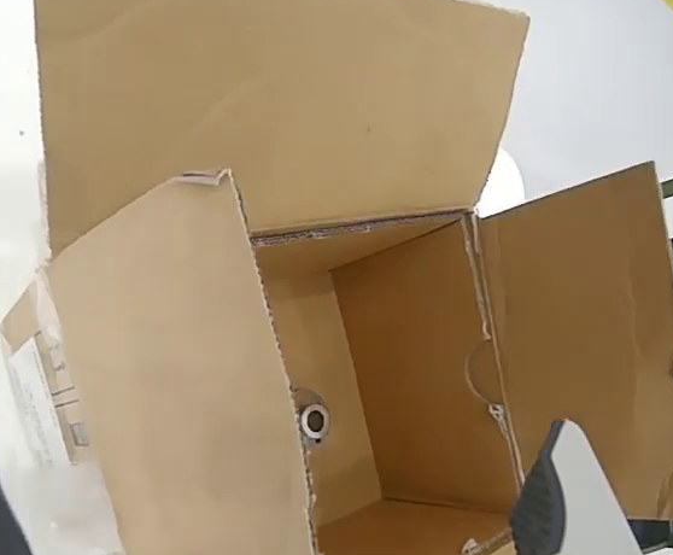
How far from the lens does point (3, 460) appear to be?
1.110ft

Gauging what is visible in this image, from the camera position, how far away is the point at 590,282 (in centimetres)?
41.0

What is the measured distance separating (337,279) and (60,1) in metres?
0.376

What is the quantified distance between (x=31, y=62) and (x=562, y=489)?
462 mm

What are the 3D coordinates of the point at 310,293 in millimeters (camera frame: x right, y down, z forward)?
(-24, 15, 544)

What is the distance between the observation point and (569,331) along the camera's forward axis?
41.9cm

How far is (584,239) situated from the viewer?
413 mm

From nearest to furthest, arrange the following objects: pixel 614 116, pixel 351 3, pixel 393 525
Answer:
pixel 351 3, pixel 393 525, pixel 614 116

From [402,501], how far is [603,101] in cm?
250.7

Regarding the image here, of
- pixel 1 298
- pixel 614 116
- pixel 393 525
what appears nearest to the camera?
pixel 1 298

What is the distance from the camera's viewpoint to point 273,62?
0.279 m

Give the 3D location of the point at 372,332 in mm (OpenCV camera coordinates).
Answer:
(33, 51, 539)

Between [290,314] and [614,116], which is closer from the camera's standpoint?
[290,314]

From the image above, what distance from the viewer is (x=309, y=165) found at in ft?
1.062

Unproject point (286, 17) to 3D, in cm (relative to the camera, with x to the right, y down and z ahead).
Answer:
(-2.3, -11.2, 27.3)

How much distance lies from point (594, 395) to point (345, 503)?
23.4cm

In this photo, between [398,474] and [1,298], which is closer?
[1,298]

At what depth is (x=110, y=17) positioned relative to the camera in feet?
0.733

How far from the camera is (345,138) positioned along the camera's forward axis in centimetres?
33.2

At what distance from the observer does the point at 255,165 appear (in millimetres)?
300

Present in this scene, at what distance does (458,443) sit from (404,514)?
3.16 inches

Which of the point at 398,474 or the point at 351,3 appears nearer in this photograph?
the point at 351,3
